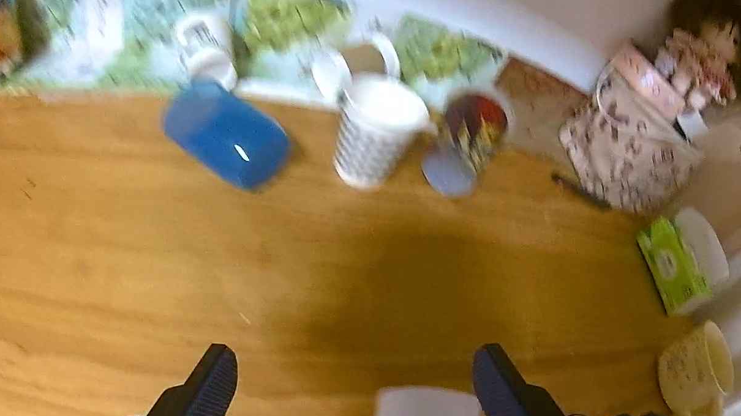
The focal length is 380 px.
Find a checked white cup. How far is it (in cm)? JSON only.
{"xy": [374, 130], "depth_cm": 28.1}
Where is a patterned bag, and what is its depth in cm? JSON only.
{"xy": [631, 143], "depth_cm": 38.2}
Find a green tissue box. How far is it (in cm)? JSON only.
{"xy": [674, 264], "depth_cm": 36.7}
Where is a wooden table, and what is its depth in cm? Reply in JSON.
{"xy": [104, 234], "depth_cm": 24.7}
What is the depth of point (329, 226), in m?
0.308
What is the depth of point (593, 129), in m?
0.441
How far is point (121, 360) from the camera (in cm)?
20.4
